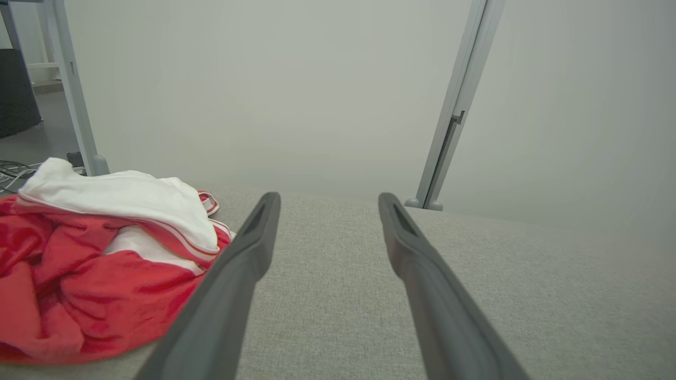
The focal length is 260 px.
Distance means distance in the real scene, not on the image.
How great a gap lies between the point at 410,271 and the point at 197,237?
0.721ft

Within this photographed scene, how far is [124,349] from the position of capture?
0.18 m

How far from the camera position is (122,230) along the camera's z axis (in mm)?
228

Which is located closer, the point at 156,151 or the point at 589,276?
the point at 589,276

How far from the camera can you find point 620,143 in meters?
0.64

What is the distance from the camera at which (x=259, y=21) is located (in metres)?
0.58

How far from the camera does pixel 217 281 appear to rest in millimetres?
66

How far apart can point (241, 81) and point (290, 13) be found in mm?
196

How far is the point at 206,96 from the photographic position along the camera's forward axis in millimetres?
655

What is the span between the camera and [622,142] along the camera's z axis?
24.95 inches

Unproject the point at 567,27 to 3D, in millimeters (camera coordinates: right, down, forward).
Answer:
(510, -350, 540)

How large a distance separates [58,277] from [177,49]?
60.2 centimetres

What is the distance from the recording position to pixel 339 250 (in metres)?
0.32

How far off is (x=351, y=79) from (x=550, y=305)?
0.56 metres

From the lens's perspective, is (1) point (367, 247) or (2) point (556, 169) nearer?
(1) point (367, 247)

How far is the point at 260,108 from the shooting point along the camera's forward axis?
2.170ft

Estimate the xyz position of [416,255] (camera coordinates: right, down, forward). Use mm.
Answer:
(23, 21, 75)

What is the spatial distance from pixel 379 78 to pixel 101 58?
0.71 metres

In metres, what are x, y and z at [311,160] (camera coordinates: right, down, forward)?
(-0.071, -0.065, 0.714)

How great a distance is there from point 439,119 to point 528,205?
1.241 ft

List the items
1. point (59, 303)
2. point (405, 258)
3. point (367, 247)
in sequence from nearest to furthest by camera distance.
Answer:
point (405, 258) < point (59, 303) < point (367, 247)

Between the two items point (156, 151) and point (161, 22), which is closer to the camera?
point (161, 22)

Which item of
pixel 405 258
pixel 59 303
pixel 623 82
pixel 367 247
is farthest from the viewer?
pixel 623 82
